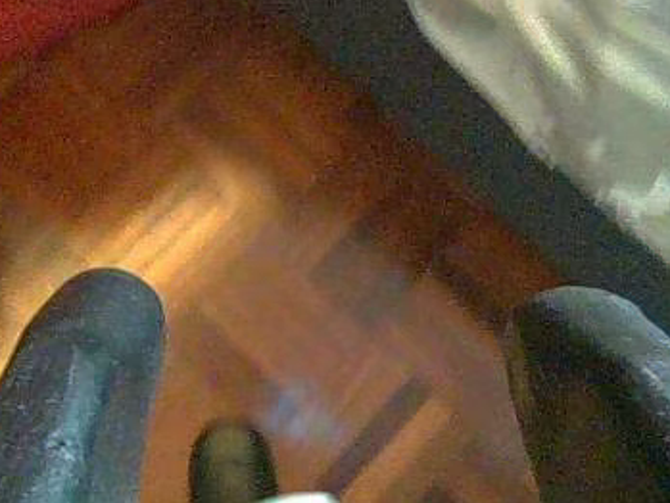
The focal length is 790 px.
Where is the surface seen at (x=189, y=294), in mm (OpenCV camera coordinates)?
(-128, 38, 662)

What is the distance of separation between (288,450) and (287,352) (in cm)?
8.3

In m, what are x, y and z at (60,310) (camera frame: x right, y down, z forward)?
(-0.031, 0.007, 0.084)

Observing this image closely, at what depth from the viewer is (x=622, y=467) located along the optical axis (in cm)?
7.4

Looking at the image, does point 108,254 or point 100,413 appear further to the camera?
point 108,254

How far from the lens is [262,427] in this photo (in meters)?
0.653

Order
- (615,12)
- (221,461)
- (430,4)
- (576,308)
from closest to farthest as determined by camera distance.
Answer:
(576,308) < (615,12) < (430,4) < (221,461)

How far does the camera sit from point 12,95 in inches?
26.34

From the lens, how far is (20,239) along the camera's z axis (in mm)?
648

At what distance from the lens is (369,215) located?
696 millimetres

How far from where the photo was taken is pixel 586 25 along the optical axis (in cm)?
40.6

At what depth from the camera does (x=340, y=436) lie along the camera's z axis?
0.662 meters

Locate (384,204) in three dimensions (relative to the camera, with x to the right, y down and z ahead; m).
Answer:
(0.042, -0.042, 0.700)

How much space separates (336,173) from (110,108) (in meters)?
0.209

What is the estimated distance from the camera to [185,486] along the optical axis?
634mm

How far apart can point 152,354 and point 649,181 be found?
17.05 inches

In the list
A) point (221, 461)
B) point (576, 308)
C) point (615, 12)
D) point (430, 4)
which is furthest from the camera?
point (221, 461)

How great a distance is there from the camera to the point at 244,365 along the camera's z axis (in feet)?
2.162

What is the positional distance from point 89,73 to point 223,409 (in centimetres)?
32.0

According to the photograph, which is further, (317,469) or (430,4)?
(317,469)

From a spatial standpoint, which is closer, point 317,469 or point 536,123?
point 536,123

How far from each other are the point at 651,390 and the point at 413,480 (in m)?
0.619

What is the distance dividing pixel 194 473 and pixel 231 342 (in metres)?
0.113
